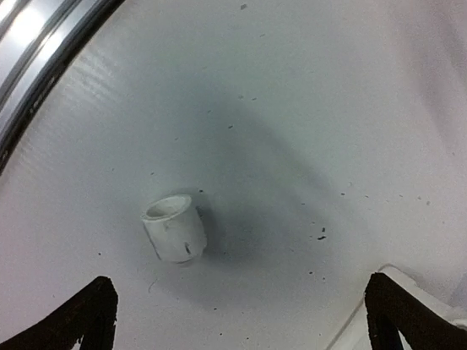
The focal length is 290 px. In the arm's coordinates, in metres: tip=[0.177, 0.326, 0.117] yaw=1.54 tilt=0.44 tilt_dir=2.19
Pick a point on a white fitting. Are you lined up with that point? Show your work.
White fitting: at (173, 225)
Where the gripper would land: (195, 207)
Error right in the image ≈ -0.016 m
Error up in the image ≈ -0.004 m
Image right, in the arm's axes = (cos(yaw), sin(yaw)) = (cos(1.54), sin(1.54)) = (0.031, 1.000)
Image up, in the arm's axes = (-sin(yaw), cos(yaw)) = (-1.000, 0.031)
Move = error right × image right + error up × image up = -0.016 × (0.031, 1.000) + (-0.004) × (-1.000, 0.031) = (0.004, -0.016) m
Goal = tip + move = (0.177, 0.326) + (0.004, -0.016) = (0.181, 0.310) m
Length of the move = √(0.004² + (-0.016)²) = 0.016 m
Lined up (within 0.02 m)? 0.016 < 0.02, so yes
